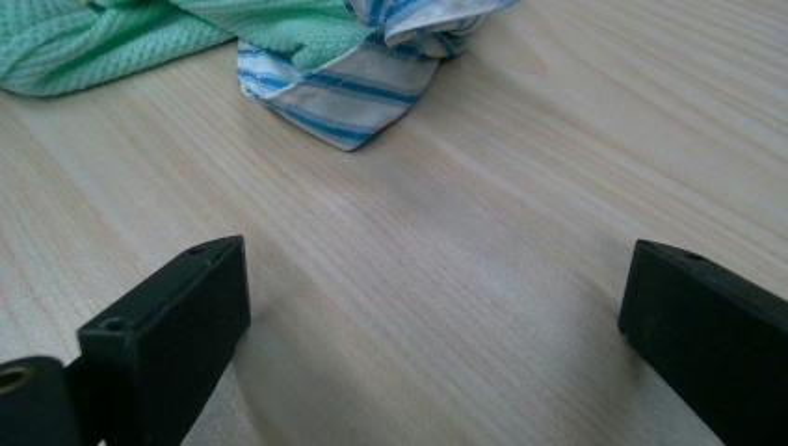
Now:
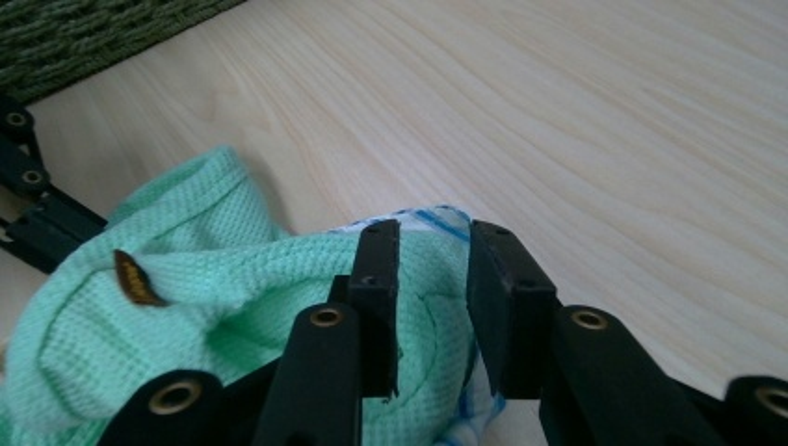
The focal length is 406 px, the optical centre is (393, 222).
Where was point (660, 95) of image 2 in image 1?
out of view
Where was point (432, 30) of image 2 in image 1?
out of view
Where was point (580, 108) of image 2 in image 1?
out of view
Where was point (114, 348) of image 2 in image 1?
out of view
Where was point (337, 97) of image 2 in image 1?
out of view
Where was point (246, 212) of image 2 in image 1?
out of view
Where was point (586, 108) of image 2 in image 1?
out of view
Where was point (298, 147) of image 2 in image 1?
out of view
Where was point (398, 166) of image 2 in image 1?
out of view
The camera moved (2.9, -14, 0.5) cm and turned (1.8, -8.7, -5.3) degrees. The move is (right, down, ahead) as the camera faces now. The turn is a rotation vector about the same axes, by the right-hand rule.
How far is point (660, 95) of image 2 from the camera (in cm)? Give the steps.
Same point in image 1: out of view, so can't triangulate
Estimated depth: about 20.8 cm
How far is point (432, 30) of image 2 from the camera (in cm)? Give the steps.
Same point in image 1: out of view, so can't triangulate
Estimated depth: about 24.9 cm
